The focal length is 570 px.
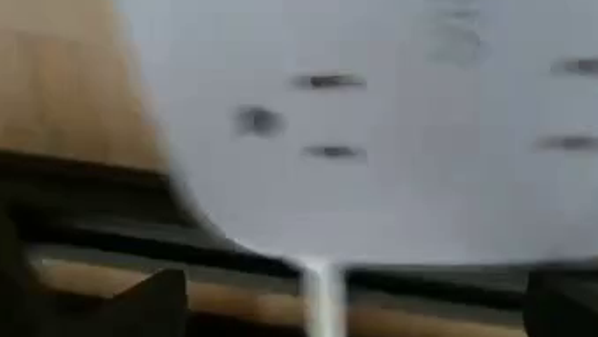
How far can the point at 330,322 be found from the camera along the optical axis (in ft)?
0.51

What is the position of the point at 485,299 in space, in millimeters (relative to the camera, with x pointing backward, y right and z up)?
(-150, 49, -35)

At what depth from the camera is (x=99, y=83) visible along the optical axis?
142mm

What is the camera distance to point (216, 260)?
5.99 inches

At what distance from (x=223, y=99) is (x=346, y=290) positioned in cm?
6.0

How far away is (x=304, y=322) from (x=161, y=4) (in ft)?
0.33

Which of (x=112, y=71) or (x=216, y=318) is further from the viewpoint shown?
(x=216, y=318)

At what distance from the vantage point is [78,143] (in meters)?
0.15

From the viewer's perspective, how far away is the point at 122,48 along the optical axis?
0.14 metres

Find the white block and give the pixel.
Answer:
(459, 48)

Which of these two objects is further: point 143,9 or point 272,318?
point 272,318

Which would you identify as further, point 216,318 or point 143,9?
point 216,318

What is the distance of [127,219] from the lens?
14.4 centimetres

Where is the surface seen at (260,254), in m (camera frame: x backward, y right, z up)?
(-0.159, -0.011, -0.024)

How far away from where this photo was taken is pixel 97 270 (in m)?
0.16

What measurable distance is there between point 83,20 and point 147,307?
7.2cm

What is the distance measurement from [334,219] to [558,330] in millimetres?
65

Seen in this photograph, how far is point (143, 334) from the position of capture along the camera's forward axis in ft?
0.32
